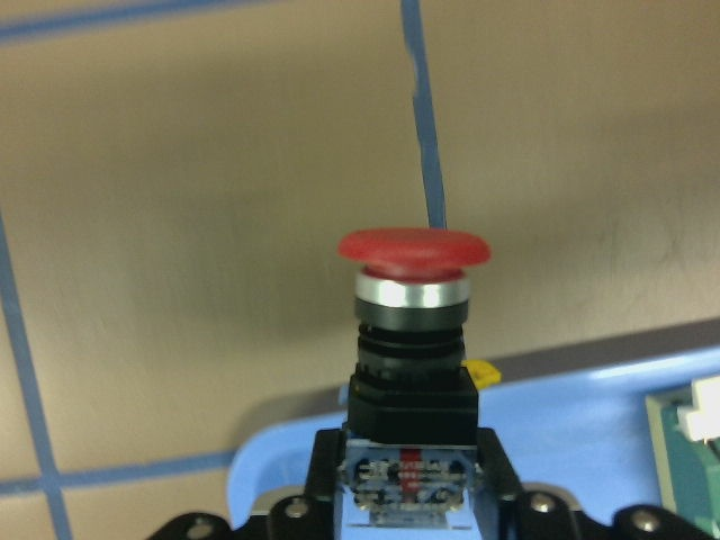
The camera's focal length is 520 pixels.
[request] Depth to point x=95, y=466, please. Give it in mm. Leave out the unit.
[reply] 295
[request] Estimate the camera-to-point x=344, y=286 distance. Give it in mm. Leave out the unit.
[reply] 284
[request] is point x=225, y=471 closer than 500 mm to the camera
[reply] yes
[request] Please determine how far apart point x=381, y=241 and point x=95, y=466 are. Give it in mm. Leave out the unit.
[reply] 261
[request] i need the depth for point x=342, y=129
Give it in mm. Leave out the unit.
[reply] 277
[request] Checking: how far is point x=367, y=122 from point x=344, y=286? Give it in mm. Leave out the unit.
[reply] 88
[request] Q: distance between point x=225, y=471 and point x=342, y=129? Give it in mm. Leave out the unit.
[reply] 200
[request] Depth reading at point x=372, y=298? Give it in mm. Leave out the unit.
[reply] 124
